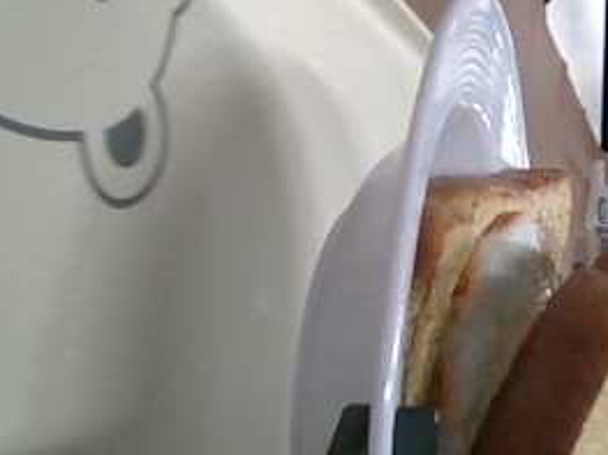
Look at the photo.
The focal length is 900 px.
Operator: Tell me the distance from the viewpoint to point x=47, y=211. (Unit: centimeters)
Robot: Roughly 20.2 cm from the viewpoint.
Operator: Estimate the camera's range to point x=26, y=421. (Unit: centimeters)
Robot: Somewhere near 20.0 cm.
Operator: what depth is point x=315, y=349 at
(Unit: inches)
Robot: Close to 7.2 in.
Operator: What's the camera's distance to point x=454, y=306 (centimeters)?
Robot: Depth: 18.7 cm.
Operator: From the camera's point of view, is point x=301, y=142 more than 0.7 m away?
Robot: Nope.
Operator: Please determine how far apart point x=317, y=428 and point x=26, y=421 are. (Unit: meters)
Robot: Somewhere around 0.063 m.
